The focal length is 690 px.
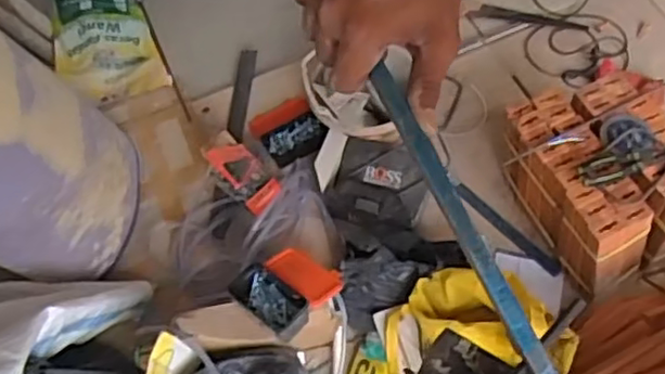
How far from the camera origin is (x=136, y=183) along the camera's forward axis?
1.536m

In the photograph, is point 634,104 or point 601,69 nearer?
point 634,104

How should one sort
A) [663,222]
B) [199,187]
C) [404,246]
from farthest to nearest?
[199,187], [404,246], [663,222]

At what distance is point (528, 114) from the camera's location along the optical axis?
134.2cm

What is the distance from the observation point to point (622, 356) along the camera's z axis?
1.104 m

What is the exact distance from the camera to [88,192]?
139.5 cm

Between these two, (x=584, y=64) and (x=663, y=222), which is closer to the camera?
(x=663, y=222)

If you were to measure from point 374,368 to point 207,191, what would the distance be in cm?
56.0

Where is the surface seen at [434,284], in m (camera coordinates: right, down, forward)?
(0.197, 0.183, 1.312)

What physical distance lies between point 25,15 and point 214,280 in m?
0.783

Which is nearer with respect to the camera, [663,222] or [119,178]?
[663,222]

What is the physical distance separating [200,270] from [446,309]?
519 millimetres

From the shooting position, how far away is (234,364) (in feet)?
4.038

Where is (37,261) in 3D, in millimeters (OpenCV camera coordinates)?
(-534, 134, 1366)

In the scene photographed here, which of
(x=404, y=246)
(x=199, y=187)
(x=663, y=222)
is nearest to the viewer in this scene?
(x=663, y=222)

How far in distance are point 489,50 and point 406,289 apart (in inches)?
27.67

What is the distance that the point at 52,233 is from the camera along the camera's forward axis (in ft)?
4.414

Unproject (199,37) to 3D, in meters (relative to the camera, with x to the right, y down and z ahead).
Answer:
(-0.361, -0.418, 1.961)

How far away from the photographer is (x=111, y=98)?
1.777 m

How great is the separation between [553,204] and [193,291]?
74.8 cm

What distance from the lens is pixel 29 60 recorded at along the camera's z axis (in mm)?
1377

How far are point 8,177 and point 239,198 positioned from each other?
0.418m

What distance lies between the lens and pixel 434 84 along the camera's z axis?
0.404 meters
